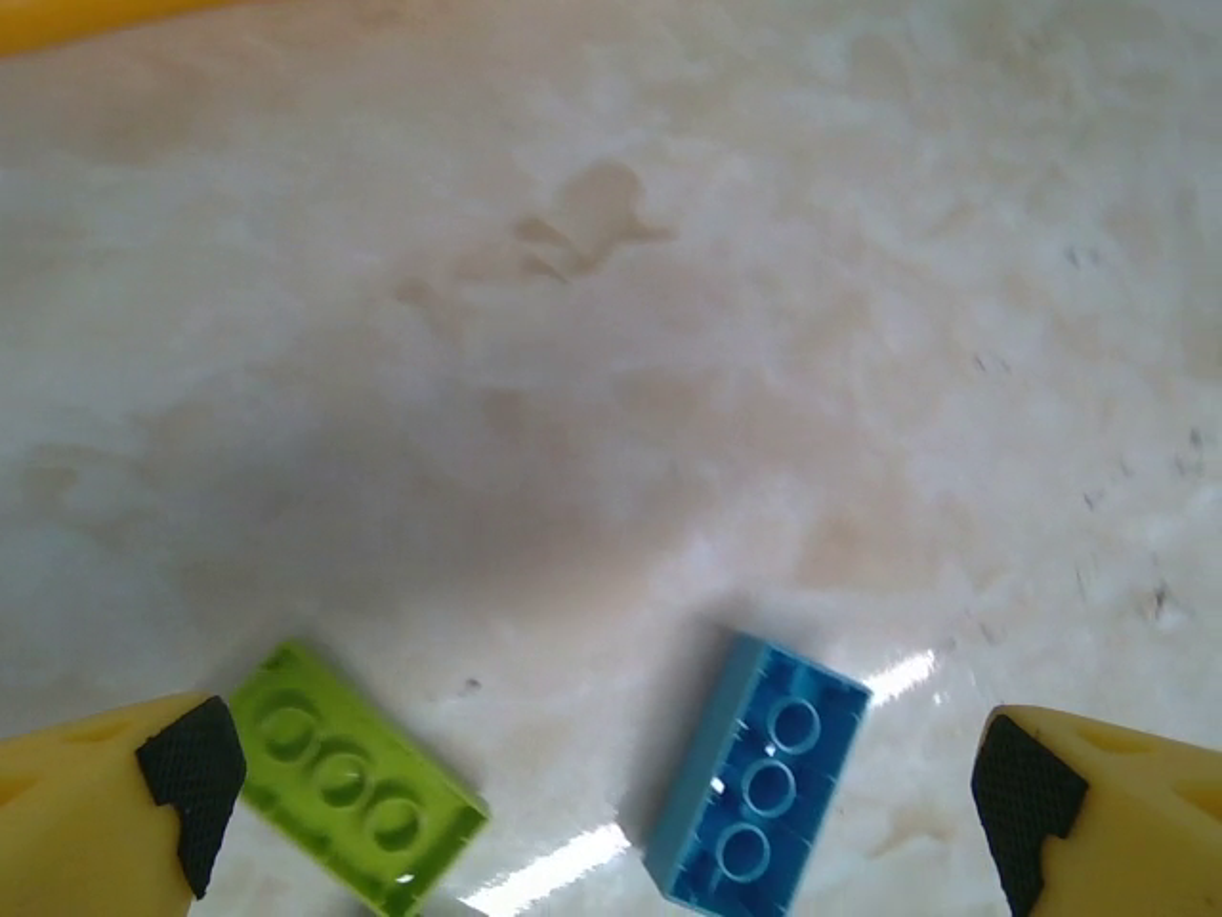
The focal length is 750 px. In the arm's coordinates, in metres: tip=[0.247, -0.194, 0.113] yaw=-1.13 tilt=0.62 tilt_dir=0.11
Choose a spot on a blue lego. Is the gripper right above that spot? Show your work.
Blue lego: pixel (745, 810)
Spot straight below the gripper: (510, 648)
Error right in the image ≈ 0.056 m
Error up in the image ≈ -0.039 m
Image right, in the arm's axes = (cos(yaw), sin(yaw)) = (cos(-1.13), sin(-1.13)) = (0.427, -0.904)
Image up, in the arm's axes = (-sin(yaw), cos(yaw)) = (0.904, 0.427)
Move = error right × image right + error up × image up = 0.056 × (0.427, -0.904) + (-0.039) × (0.904, 0.427) = (-0.011, -0.067) m
Target = tip + move = (0.247, -0.194) + (-0.011, -0.067) = (0.236, -0.261) m
Distance to move = √((-0.011)² + (-0.067)²) = 0.068 m
Lined up (within 0.02 m)? 0.068 ≥ 0.02, so no
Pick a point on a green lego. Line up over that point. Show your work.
Green lego: pixel (367, 803)
Spot straight below the gripper: (510, 648)
Error right in the image ≈ -0.034 m
Error up in the image ≈ -0.035 m
Image right, in the arm's axes = (cos(yaw), sin(yaw)) = (cos(-1.13), sin(-1.13)) = (0.427, -0.904)
Image up, in the arm's axes = (-sin(yaw), cos(yaw)) = (0.904, 0.427)
Move = error right × image right + error up × image up = -0.034 × (0.427, -0.904) + (-0.035) × (0.904, 0.427) = (-0.046, 0.016) m
Target = tip + move = (0.247, -0.194) + (-0.046, 0.016) = (0.201, -0.178) m
Distance to move = √((-0.046)² + 0.016²) = 0.049 m
Lined up to begin with (within 0.02 m)? 0.049 ≥ 0.02, so no
